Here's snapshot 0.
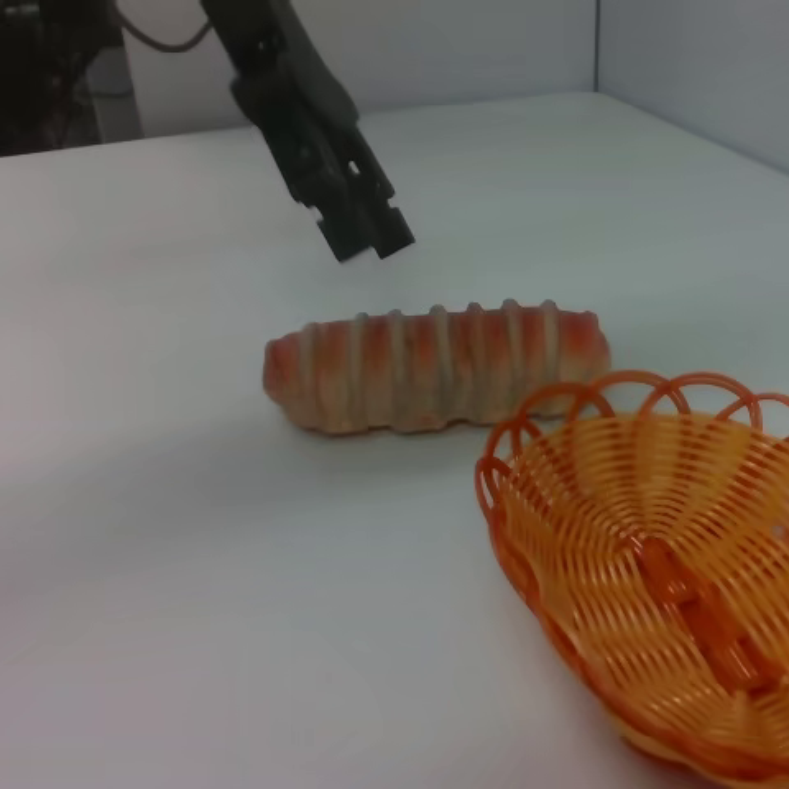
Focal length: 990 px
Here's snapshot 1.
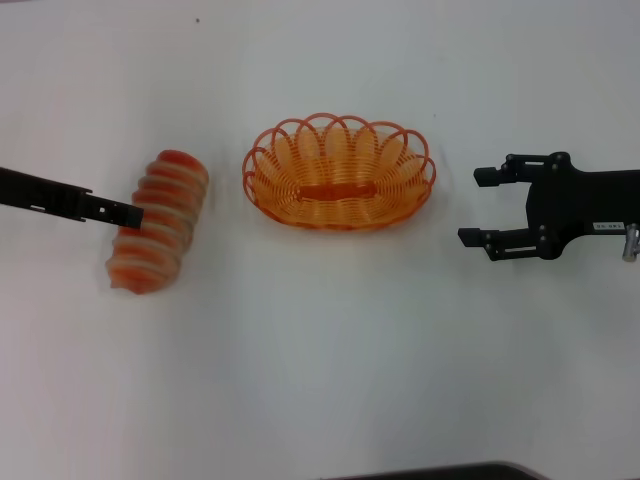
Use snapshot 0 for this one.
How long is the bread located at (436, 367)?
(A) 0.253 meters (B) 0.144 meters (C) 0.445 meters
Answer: B
